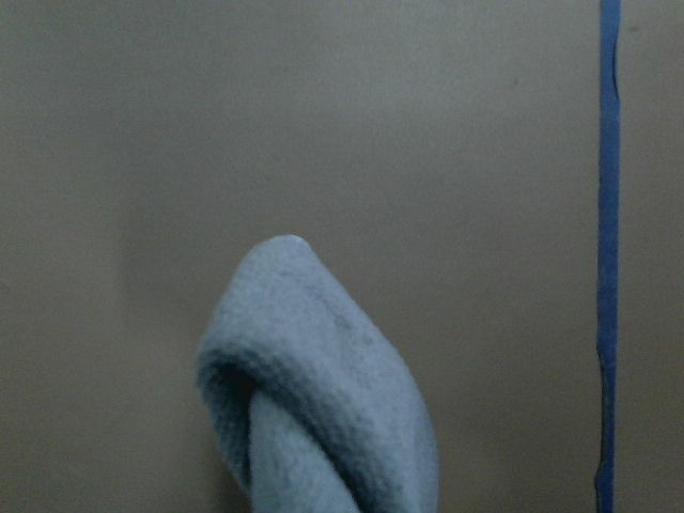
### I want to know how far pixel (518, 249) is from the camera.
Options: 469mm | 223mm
223mm

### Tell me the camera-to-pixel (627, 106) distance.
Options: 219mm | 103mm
219mm

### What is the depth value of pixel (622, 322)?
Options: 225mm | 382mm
225mm

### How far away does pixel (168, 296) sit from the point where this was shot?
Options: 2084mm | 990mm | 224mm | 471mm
224mm

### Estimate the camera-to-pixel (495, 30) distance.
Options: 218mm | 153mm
218mm

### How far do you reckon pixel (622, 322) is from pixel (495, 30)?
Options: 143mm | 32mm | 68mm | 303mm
143mm

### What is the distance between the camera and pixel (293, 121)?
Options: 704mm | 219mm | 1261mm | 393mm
219mm

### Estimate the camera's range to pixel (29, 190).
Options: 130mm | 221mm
221mm

